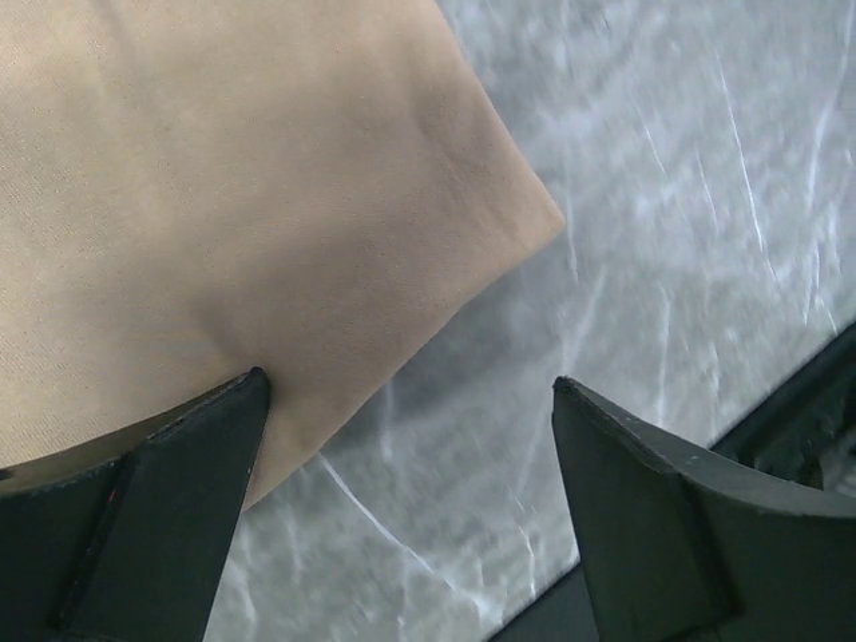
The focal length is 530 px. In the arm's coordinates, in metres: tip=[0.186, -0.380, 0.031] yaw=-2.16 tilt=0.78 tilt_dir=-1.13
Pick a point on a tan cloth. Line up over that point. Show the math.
Tan cloth: pixel (277, 186)
Spot straight below the gripper: (379, 366)
Offset right in the image: about -0.029 m
Offset up in the image: about 0.055 m
Image right, in the arm's axes = (cos(yaw), sin(yaw)) = (cos(-2.16), sin(-2.16)) = (-0.556, -0.831)
Image up, in the arm's axes = (-sin(yaw), cos(yaw)) = (0.831, -0.556)
Move = offset right * image right + offset up * image up = -0.029 * (-0.556, -0.831) + 0.055 * (0.831, -0.556) = (0.062, -0.006) m
Goal = tip + move = (0.186, -0.380) + (0.062, -0.006) = (0.248, -0.386) m
Distance to move = sqrt(0.062^2 + (-0.006)^2) = 0.062 m
Lined up already (within 0.02 m)? 0.062 >= 0.02, so no
